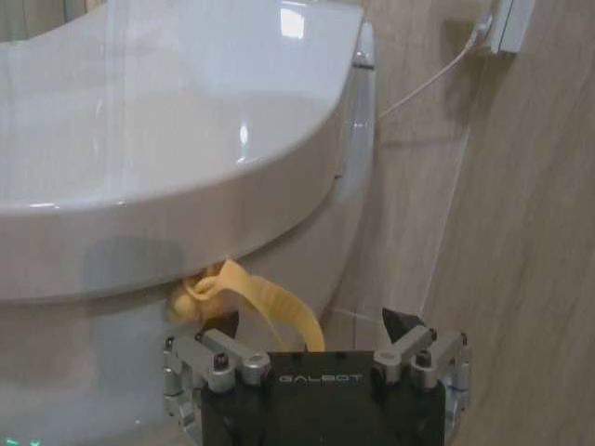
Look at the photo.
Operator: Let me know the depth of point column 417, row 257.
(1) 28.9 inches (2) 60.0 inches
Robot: 1
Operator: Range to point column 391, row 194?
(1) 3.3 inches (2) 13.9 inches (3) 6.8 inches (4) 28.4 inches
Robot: 4
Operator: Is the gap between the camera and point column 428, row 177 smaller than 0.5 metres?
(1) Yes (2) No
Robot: 2
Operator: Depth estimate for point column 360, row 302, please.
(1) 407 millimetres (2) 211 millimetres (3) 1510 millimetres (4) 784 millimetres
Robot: 4
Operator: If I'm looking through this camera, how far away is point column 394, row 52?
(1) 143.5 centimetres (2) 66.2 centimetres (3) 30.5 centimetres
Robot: 2
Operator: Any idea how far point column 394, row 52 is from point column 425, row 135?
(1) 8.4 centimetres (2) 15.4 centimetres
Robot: 2
